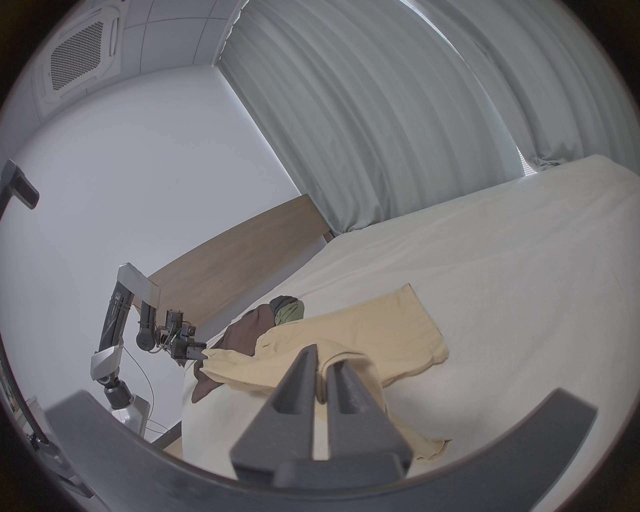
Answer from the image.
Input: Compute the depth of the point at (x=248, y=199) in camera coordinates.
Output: 123.3cm, roughly.
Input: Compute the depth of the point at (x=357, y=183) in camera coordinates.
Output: 117.8cm, roughly.
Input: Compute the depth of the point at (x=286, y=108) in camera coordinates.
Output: 111.1cm, roughly.
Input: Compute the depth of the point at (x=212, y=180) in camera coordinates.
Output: 108.0cm, roughly.
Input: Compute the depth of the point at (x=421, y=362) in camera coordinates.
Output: 20.0cm, roughly.
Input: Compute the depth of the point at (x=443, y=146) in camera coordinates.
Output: 71.3cm, roughly.
